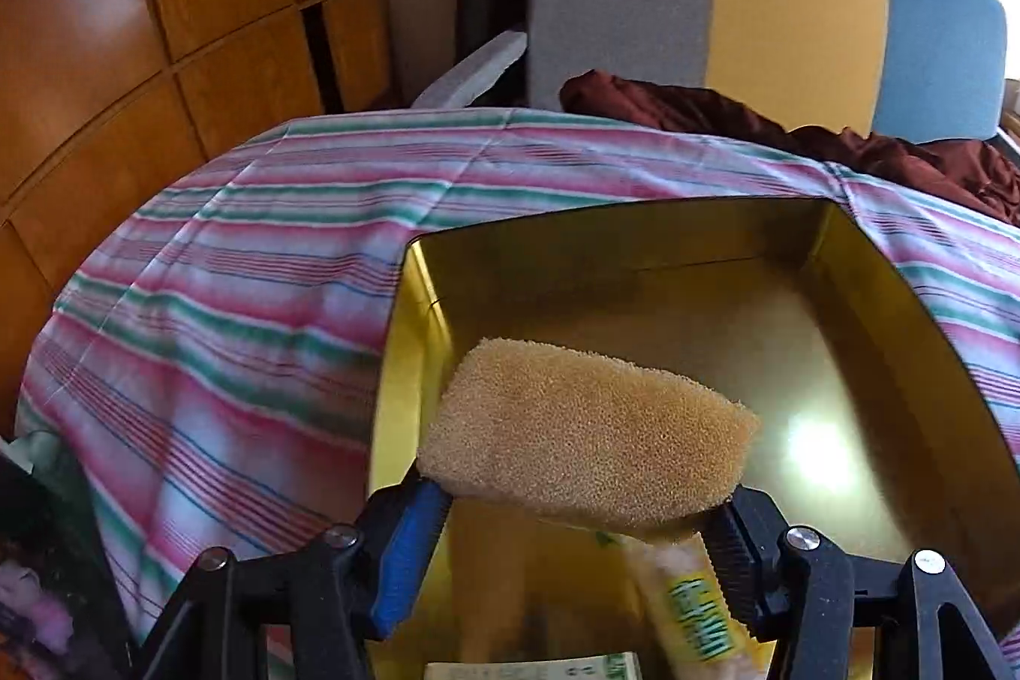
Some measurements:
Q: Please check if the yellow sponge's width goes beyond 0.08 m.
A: No
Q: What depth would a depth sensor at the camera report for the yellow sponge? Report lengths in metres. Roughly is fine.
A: The distance from the camera to the yellow sponge comes out to 0.10 m.
